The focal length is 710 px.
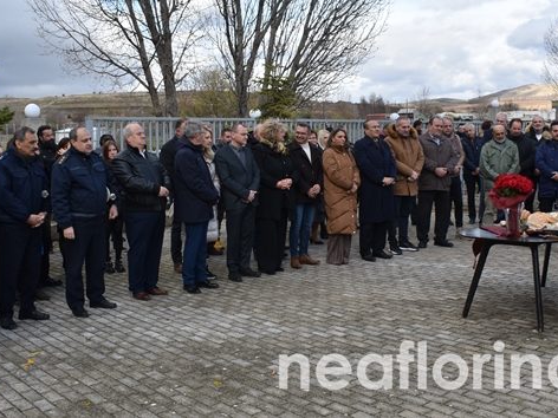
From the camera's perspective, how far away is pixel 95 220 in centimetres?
712

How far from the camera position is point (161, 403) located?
476 cm

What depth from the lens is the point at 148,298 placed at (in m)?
7.84

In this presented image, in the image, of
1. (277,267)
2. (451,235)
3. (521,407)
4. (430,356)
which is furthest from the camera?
(451,235)

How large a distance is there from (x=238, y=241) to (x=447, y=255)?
3.34 meters

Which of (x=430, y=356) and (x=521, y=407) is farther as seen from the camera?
(x=430, y=356)

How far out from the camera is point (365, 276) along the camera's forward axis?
8.86 m

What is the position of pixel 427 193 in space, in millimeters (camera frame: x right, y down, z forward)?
(2309, -249, 10977)

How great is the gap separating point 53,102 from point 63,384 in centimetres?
7177

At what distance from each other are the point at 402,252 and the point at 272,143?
2861 mm

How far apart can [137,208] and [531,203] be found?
26.4ft

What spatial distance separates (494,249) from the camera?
10.7 m

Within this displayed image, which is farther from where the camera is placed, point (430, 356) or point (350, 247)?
point (350, 247)

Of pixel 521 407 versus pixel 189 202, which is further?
pixel 189 202

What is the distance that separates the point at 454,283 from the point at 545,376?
3231 mm

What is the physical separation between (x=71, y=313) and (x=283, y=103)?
33.9 ft

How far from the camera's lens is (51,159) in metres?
8.50

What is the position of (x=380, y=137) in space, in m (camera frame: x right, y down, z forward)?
(1.42, -1.00, 9.91)

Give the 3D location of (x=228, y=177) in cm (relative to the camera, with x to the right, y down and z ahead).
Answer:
(-61, -38, 855)

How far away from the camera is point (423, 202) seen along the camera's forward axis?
1097 cm

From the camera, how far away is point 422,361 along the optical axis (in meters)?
5.49

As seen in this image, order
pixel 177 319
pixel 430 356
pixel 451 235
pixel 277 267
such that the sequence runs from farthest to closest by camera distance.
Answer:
pixel 451 235 → pixel 277 267 → pixel 177 319 → pixel 430 356

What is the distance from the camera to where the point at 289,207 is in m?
9.41
